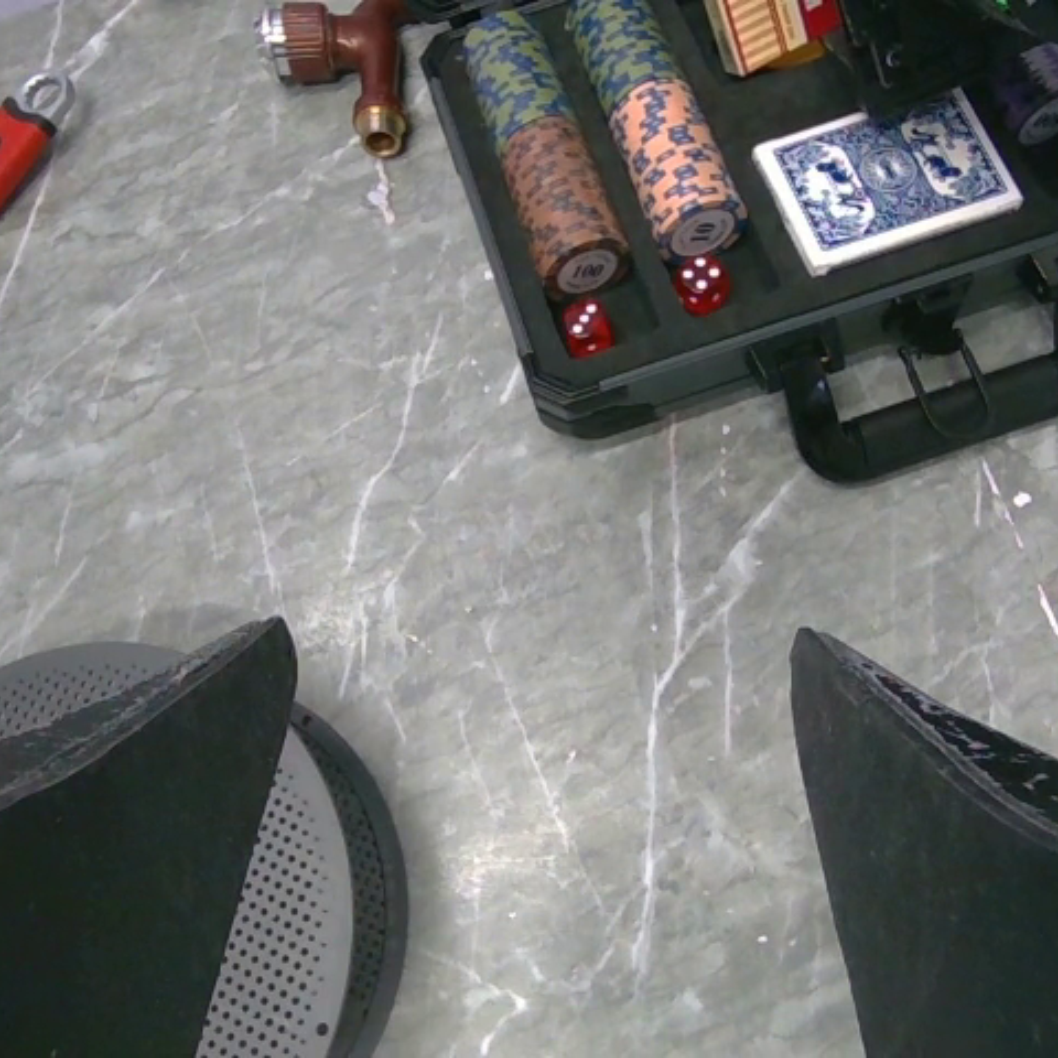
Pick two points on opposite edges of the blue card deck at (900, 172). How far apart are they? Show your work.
Physical size ≈ 9.1 cm
Edge pixels: (782, 212), (989, 142)
Size in the image = √((989 − 782)² + (212 − 142)²) = 219 px
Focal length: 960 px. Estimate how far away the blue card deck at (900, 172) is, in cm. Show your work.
Distance = focal length × physical size / size in the image = 960 × 9.1 / 219 = 39.9 cm
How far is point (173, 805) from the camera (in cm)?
10.5
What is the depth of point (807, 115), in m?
0.41
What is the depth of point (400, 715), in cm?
39.6
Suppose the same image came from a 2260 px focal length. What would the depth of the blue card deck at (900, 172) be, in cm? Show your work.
Distance = focal length × physical size / size in the image = 2260 × 9.1 / 219 = 93.9 cm
